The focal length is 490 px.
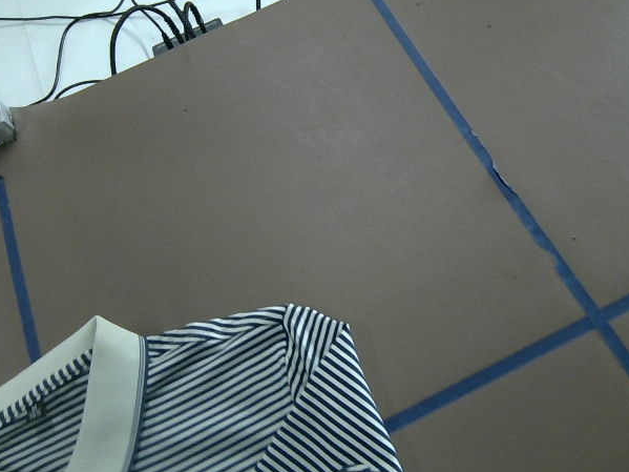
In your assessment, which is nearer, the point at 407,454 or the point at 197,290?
the point at 407,454

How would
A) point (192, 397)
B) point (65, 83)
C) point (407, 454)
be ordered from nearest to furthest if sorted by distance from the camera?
point (407, 454) < point (192, 397) < point (65, 83)

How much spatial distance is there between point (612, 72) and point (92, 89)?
483 millimetres

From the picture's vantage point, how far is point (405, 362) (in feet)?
1.153

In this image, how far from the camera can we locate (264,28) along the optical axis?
485mm

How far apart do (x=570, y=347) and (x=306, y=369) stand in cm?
18.8

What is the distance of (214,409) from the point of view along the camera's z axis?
1.175 feet

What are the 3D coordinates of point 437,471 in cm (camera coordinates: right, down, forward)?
(8.2, 15.7, 32.2)

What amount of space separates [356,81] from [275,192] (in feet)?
0.430

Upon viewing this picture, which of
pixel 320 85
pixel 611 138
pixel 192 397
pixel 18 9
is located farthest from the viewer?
pixel 18 9

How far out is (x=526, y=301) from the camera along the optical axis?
1.161ft

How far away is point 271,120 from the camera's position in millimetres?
444

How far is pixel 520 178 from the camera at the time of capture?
39.0 centimetres

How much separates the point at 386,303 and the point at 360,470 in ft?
0.387

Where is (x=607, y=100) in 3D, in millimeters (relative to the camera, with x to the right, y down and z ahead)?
(248, -115, 405)

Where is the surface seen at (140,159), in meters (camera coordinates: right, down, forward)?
(-0.159, -0.070, 0.448)

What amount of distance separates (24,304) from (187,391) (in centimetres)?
16.6

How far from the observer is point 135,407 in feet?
1.181

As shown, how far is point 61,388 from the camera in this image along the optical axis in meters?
0.370

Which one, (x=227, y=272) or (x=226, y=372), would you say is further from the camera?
(x=227, y=272)

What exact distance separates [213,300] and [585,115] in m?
0.344

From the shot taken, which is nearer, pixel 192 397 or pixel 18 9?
pixel 192 397

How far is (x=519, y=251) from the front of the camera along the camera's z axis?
0.368 meters
